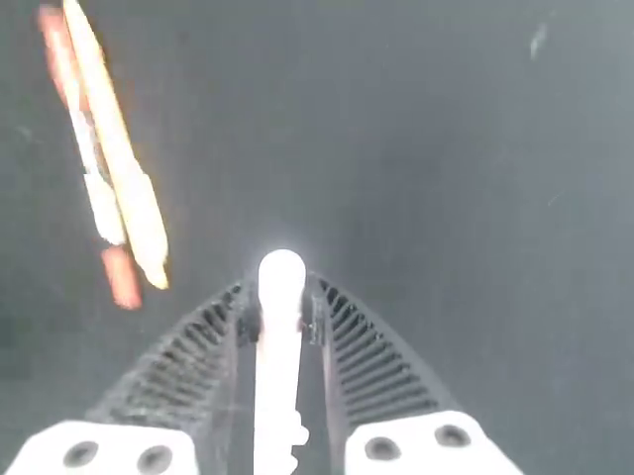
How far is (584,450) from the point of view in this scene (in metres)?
0.28

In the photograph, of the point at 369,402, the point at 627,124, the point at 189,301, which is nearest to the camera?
the point at 369,402

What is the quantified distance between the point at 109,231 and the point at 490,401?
0.23 metres

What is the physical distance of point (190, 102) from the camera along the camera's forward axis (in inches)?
10.05

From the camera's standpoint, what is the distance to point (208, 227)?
0.24 metres

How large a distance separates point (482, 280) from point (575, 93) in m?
0.17

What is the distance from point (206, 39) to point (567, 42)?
272mm

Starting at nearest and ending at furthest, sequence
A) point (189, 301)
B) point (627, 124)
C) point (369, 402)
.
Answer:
point (369, 402) < point (189, 301) < point (627, 124)

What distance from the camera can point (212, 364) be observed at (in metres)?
0.10

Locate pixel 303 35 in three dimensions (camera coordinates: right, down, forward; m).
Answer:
(-0.005, -0.124, 0.284)

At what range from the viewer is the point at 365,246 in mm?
268

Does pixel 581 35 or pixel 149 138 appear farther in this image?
pixel 581 35

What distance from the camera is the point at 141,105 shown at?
247 mm

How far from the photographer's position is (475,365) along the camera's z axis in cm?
27.1

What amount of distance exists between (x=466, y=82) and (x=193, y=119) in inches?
7.36

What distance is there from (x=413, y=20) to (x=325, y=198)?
14.6cm

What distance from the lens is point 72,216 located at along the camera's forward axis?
0.740ft

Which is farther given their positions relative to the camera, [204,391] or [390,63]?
[390,63]

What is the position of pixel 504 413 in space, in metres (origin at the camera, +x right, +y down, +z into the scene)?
(0.115, 0.109, 0.270)

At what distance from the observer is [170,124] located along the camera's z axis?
250 millimetres

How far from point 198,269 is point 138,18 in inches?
5.81

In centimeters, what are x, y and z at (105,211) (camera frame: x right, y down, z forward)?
(-10.4, -1.0, 22.8)
